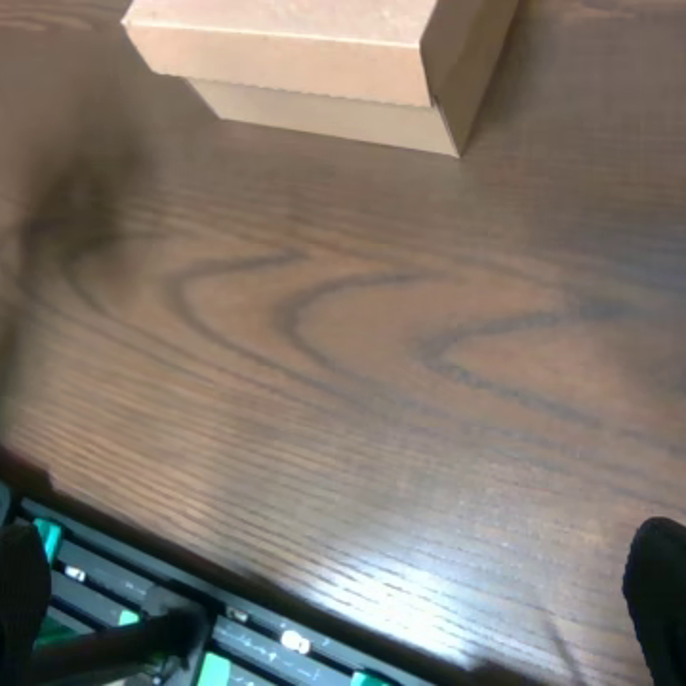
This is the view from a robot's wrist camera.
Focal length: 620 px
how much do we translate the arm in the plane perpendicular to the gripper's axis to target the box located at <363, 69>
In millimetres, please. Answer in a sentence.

Go 15 mm right and 66 mm up.

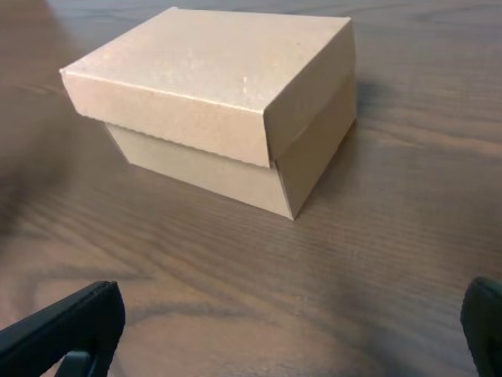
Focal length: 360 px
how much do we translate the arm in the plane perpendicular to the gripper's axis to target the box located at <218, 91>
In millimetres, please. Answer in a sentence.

Go 45 mm left and 24 mm up.

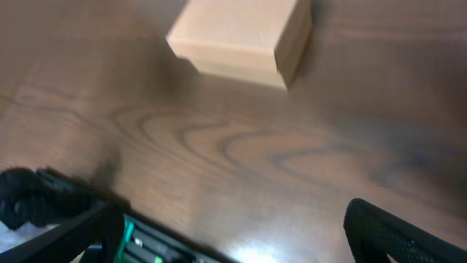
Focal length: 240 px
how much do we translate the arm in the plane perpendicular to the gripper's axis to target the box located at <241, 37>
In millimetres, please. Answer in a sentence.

Go 12 mm right and 51 mm up.

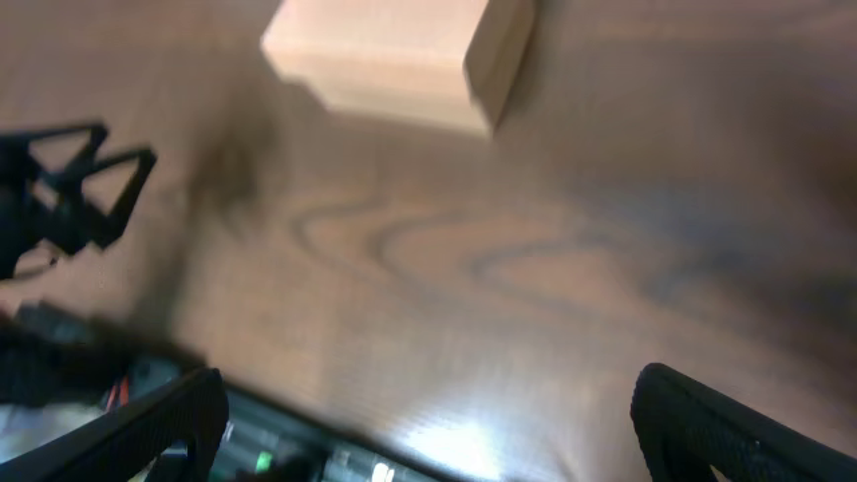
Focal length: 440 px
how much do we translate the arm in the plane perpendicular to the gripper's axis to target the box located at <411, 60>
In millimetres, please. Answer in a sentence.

Go 11 mm left and 58 mm up.

